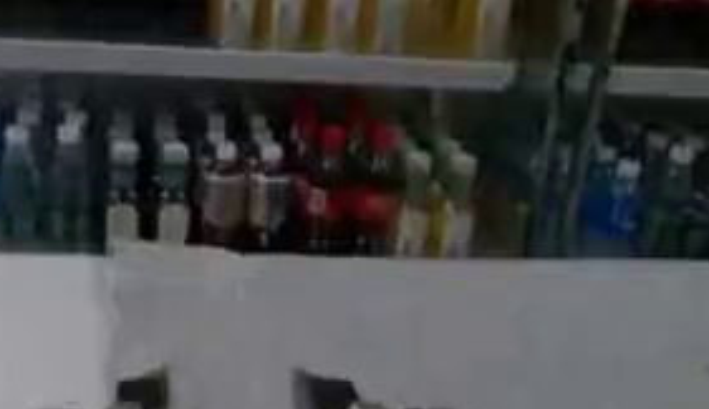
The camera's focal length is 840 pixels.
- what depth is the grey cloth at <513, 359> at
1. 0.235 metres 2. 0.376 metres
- 2
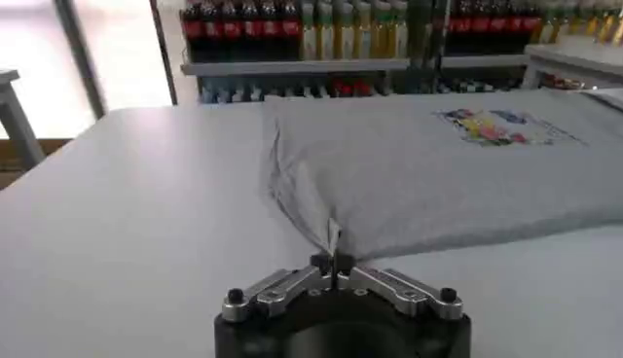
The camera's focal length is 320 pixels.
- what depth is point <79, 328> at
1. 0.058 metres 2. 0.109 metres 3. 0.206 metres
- 3
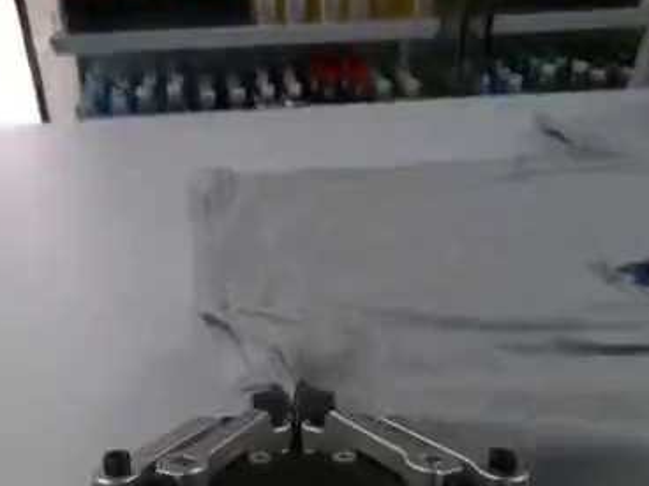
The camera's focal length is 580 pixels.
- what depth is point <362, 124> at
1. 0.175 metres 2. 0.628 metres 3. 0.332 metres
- 2
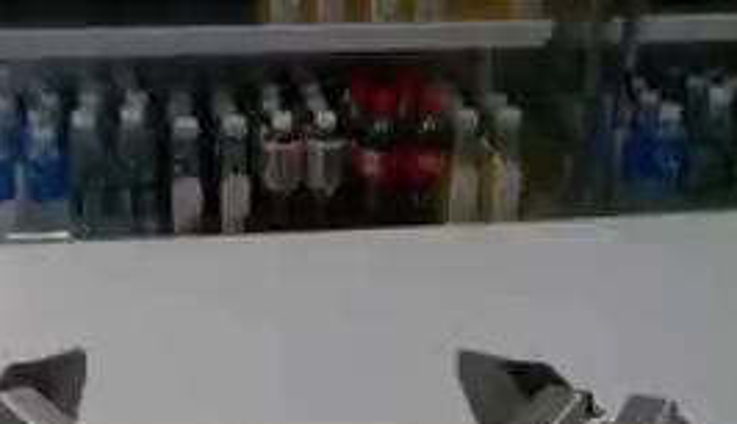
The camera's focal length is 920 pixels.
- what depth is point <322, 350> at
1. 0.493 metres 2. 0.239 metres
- 1
